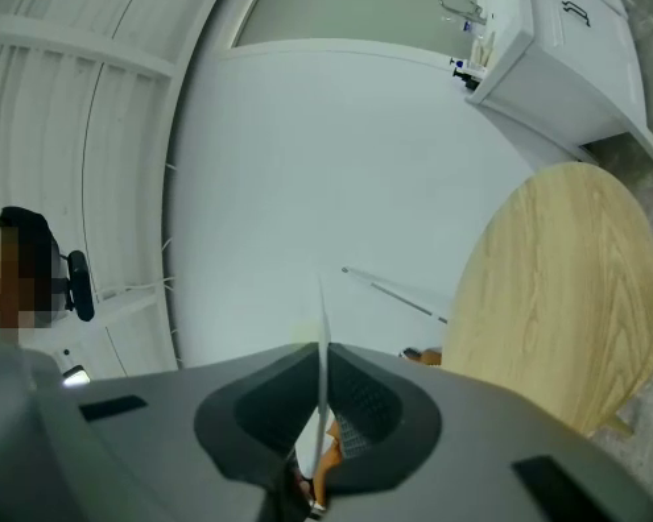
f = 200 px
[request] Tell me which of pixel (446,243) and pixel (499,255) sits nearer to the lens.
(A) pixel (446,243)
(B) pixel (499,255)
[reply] B
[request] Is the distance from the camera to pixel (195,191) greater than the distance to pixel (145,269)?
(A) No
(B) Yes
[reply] A
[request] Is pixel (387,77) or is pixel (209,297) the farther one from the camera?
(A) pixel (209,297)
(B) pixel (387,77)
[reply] A
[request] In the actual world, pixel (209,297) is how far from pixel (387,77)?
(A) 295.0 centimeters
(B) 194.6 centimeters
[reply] B
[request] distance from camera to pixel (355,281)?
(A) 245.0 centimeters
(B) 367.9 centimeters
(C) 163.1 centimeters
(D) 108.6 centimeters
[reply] D
